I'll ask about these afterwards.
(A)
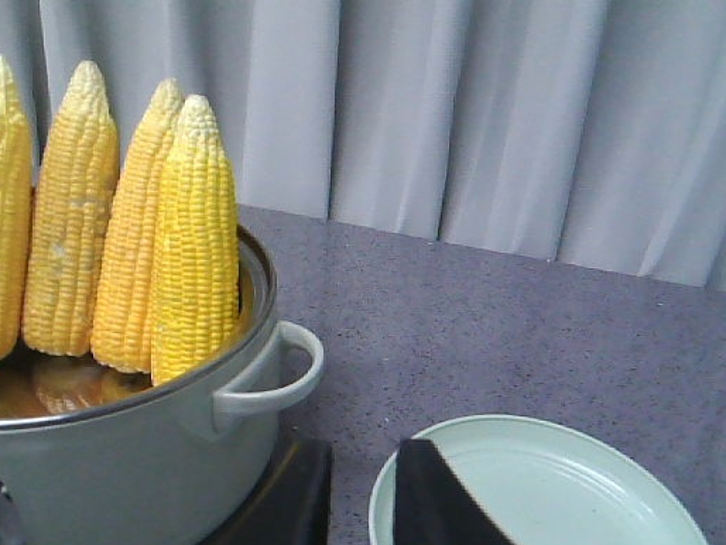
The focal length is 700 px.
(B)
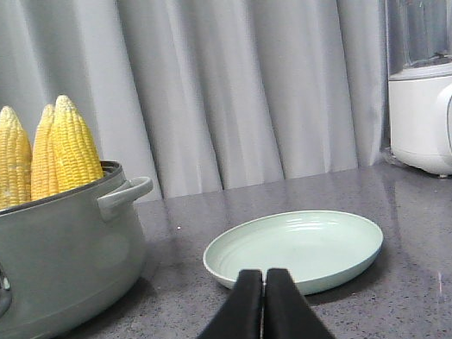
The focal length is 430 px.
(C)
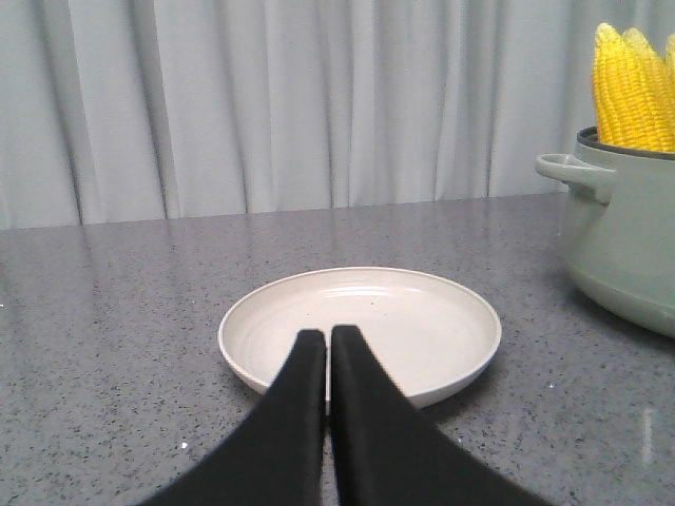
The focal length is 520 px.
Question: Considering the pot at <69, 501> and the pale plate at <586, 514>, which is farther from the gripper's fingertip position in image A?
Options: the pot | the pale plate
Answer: the pale plate

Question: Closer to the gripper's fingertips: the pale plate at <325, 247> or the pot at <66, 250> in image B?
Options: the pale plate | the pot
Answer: the pot

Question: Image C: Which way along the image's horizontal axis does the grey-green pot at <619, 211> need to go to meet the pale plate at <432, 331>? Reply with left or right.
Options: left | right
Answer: left

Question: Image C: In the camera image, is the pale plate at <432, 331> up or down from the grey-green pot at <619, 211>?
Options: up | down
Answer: down

